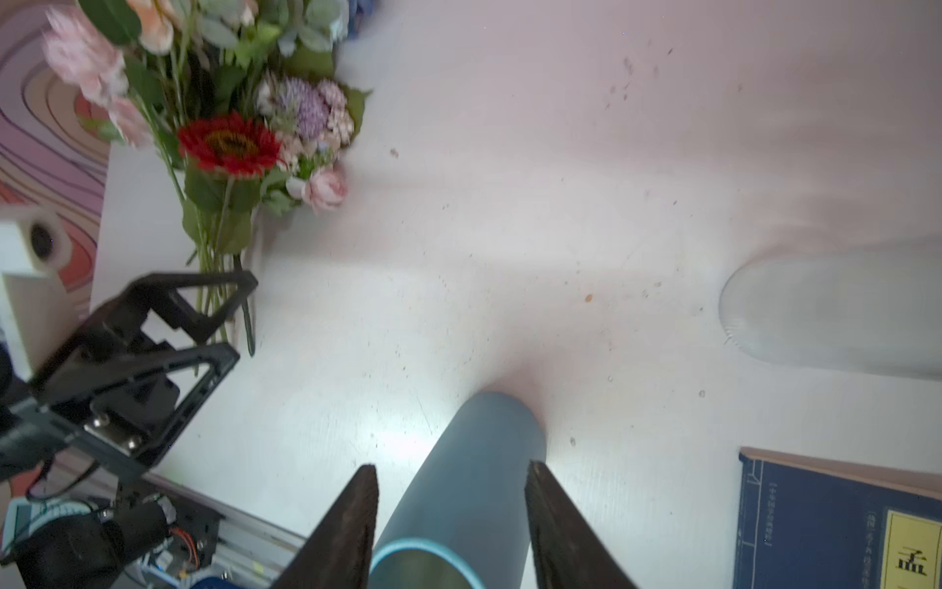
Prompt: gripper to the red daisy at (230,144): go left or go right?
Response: Left.

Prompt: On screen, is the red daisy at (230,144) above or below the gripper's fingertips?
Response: Above.

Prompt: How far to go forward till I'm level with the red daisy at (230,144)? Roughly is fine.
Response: 0.31 m.

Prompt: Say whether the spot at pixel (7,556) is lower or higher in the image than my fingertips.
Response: Lower.

